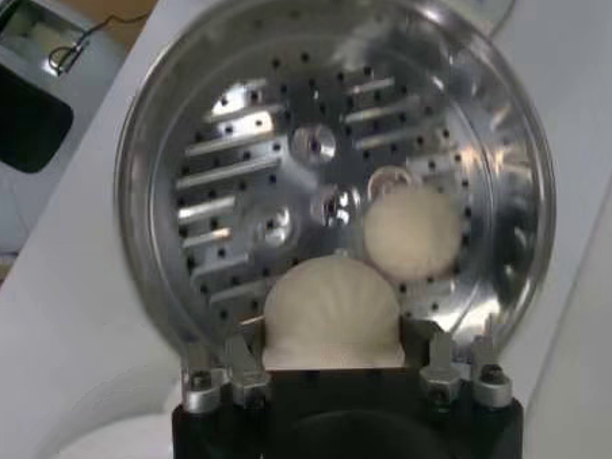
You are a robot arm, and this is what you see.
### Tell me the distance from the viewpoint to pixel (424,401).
146 mm

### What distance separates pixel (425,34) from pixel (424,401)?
279 mm

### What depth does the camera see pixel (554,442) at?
509 mm

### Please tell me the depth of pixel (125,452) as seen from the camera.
452 mm

